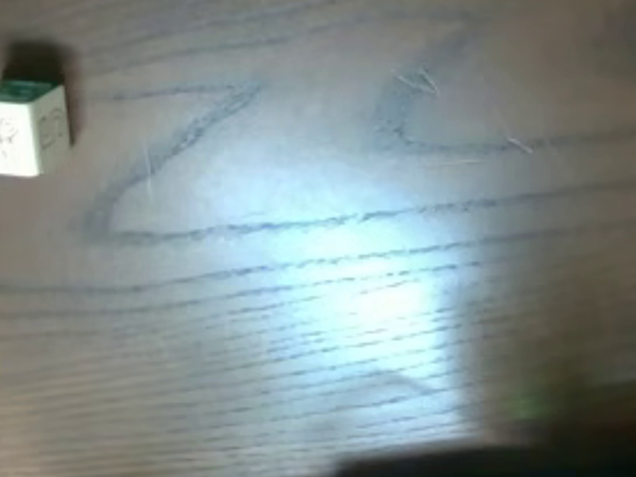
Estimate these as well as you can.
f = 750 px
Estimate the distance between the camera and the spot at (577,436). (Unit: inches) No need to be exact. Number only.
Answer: 13
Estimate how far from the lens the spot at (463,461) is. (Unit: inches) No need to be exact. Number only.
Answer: 14
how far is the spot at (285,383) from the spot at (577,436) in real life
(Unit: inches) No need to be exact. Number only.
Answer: 5
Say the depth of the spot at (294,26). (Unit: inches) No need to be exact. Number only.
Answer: 11
